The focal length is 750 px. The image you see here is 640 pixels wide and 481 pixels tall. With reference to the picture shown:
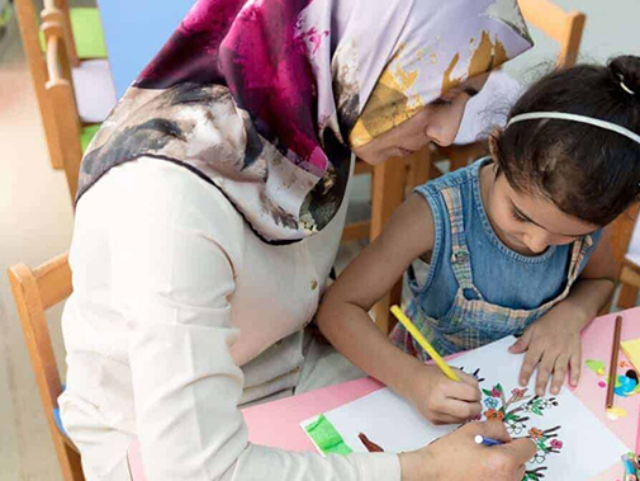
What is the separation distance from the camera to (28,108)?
3261 mm

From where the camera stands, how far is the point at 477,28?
89 centimetres

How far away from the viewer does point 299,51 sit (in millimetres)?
873

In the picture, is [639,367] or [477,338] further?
[477,338]

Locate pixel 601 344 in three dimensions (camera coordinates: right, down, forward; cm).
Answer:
(41, 15, 108)

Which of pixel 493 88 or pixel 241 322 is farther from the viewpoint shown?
pixel 493 88

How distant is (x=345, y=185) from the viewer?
1.12 metres

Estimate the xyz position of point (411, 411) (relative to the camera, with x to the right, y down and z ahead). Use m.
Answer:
(0.12, 0.22, 0.96)

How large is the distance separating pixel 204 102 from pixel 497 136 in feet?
1.48

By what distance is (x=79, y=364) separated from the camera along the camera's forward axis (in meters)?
1.06

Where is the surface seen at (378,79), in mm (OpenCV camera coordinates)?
(70, -192, 890)

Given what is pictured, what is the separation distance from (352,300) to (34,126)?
241cm

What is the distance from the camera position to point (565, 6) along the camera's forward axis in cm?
389

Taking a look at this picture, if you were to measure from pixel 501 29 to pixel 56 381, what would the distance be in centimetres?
87

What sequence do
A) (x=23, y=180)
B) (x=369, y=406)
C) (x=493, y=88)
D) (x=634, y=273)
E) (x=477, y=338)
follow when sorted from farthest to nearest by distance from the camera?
(x=23, y=180) > (x=493, y=88) > (x=634, y=273) > (x=477, y=338) > (x=369, y=406)

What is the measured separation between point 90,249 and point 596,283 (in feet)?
2.68

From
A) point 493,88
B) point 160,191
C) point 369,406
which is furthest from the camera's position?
point 493,88

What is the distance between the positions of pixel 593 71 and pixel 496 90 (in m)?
1.04

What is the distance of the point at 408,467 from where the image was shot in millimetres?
829

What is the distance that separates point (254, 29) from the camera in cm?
87

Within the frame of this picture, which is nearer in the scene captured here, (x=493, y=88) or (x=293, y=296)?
(x=293, y=296)

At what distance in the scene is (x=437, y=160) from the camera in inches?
95.1

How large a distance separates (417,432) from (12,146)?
2566 millimetres
